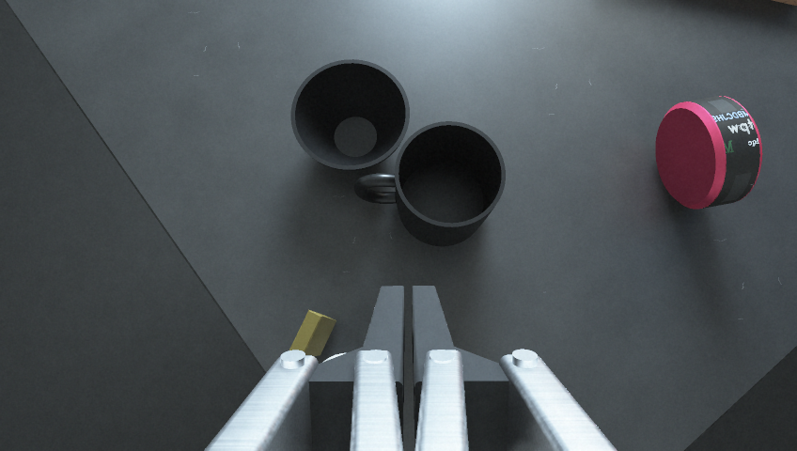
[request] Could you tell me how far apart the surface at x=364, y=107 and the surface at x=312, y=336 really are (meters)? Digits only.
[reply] 0.21
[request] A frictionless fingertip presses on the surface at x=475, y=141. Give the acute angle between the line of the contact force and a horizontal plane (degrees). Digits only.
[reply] 0
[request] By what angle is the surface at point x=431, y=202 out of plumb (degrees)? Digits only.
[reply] 90
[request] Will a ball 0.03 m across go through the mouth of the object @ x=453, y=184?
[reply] yes
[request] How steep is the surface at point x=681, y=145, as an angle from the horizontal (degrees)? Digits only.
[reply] 90
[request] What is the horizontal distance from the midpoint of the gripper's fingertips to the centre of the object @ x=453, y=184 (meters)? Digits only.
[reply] 0.11
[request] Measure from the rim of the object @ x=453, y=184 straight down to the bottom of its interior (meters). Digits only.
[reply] 0.07
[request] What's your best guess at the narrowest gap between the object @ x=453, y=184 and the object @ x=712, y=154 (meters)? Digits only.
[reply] 0.15
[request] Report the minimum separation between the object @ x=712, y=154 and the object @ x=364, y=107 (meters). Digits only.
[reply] 0.21
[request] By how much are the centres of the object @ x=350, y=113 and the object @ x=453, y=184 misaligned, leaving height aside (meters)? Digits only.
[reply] 0.10
